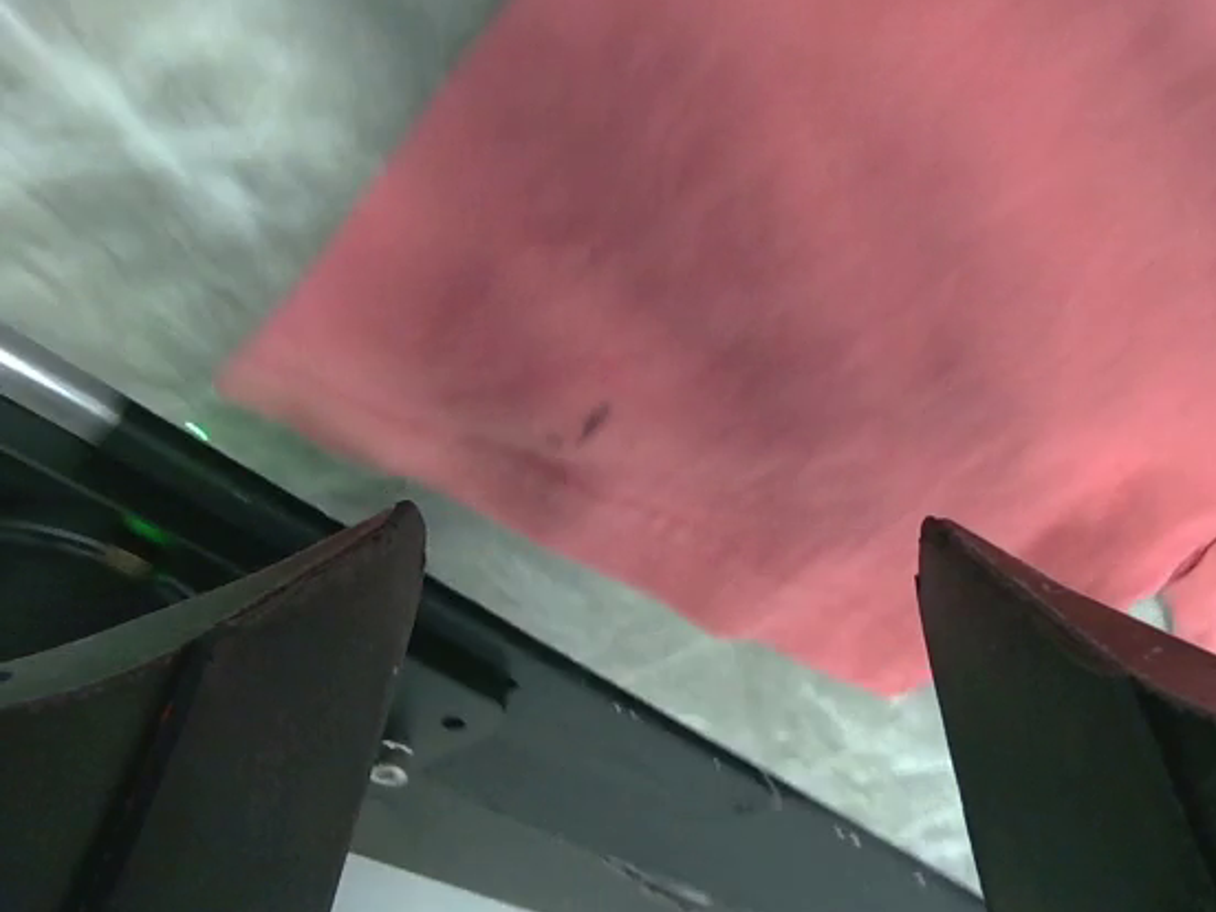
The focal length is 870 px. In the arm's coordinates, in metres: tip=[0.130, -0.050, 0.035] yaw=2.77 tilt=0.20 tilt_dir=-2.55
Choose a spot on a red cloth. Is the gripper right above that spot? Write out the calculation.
Red cloth: pixel (824, 219)
Where the gripper would land: (655, 408)
Error right in the image: about 0.030 m
Error up in the image: about 0.041 m
Image right, in the arm's axes = (cos(yaw), sin(yaw)) = (cos(2.77), sin(2.77)) = (-0.932, 0.363)
Image up, in the arm's axes = (-sin(yaw), cos(yaw)) = (-0.363, -0.932)
Move = error right * image right + error up * image up = 0.030 * (-0.932, 0.363) + 0.041 * (-0.363, -0.932) = (-0.043, -0.027) m
Target = tip + move = (0.130, -0.050) + (-0.043, -0.027) = (0.087, -0.077) m
Distance to move = sqrt((-0.043)^2 + (-0.027)^2) = 0.051 m
Lined up (within 0.02 m)? 0.051 >= 0.02, so no
